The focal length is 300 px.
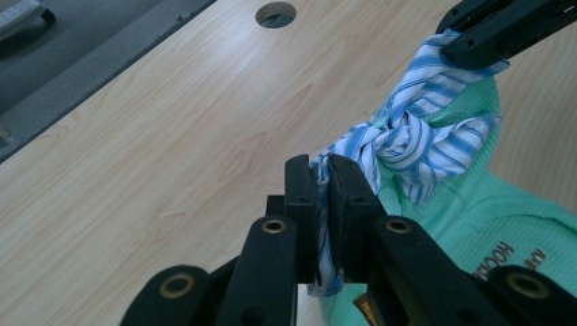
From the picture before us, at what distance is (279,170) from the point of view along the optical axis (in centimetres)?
25.5

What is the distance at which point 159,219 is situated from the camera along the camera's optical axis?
0.803ft

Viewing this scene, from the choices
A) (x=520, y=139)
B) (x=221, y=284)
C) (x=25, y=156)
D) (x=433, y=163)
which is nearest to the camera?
(x=221, y=284)

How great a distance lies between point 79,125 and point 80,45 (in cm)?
120.4

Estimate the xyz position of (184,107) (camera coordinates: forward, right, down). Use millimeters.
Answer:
(298, -105, -56)

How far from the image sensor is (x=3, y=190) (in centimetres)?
27.4

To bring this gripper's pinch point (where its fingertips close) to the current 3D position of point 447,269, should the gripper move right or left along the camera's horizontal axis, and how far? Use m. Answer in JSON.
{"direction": "right", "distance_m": 0.020}

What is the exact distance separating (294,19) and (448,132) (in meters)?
0.279

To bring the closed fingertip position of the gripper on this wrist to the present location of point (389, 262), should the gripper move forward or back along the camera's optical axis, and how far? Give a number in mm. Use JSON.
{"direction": "back", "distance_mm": 52}

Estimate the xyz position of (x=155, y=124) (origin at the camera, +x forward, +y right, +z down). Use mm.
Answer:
(292, -132, -39)

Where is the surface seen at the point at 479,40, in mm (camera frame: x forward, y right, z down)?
(103, 67, -43)

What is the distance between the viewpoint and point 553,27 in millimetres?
114

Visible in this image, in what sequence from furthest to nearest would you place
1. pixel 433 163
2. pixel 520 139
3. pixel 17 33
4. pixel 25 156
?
pixel 17 33 > pixel 25 156 > pixel 520 139 > pixel 433 163

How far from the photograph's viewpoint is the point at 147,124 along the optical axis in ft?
0.960

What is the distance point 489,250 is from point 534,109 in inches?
5.64

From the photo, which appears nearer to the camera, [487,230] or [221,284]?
[221,284]

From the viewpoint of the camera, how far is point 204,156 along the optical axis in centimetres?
26.9

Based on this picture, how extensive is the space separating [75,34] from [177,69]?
129.1cm

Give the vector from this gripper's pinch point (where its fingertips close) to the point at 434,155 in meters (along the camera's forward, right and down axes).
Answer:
(0.005, 0.049, -0.011)

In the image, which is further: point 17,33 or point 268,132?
point 17,33

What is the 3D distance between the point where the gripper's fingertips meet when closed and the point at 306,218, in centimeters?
3.8

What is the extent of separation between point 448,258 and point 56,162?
0.341 meters

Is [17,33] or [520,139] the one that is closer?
[520,139]

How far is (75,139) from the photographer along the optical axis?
294 millimetres

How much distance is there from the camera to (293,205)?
0.250 feet

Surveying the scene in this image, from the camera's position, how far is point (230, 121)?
0.932 ft

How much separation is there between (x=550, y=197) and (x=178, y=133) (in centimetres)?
31.4
